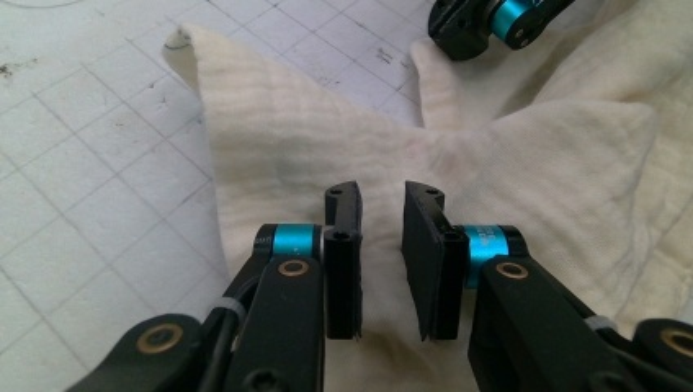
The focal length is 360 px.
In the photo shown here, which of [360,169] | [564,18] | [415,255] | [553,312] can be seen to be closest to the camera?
[553,312]

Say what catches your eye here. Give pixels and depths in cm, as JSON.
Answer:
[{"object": "cloth", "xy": [312, 138], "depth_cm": 10.1}]

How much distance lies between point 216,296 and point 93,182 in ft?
0.19

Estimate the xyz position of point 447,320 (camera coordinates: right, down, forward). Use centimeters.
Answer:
(2.2, 2.7, 7.6)

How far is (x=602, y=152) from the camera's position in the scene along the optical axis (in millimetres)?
95

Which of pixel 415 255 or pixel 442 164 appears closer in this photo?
pixel 415 255

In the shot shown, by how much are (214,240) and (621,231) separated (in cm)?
11.4

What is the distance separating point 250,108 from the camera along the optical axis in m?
0.10

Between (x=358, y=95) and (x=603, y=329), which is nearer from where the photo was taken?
(x=603, y=329)

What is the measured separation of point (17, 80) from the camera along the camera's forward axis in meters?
0.13

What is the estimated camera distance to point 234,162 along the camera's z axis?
0.10 metres

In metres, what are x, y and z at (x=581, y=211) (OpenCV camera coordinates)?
(0.059, 0.004, 0.089)

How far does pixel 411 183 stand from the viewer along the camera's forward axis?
9.9cm

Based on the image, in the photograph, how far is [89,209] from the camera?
0.370ft

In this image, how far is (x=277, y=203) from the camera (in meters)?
0.10

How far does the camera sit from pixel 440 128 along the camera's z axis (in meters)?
0.13

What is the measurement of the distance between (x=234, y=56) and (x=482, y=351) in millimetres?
95

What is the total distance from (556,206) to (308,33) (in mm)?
124
